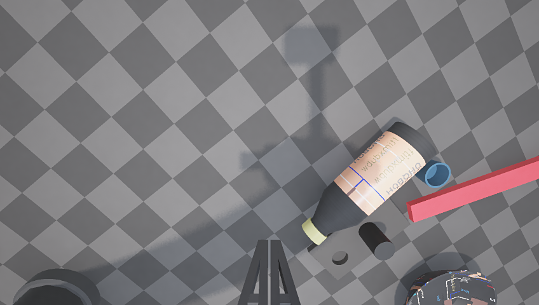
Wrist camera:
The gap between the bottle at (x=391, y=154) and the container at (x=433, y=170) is 18 millimeters.
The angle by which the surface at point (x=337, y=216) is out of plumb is 58°.
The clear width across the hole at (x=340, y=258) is 23 millimeters.
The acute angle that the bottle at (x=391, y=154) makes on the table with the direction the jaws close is 46°.
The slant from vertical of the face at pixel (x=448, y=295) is 90°.
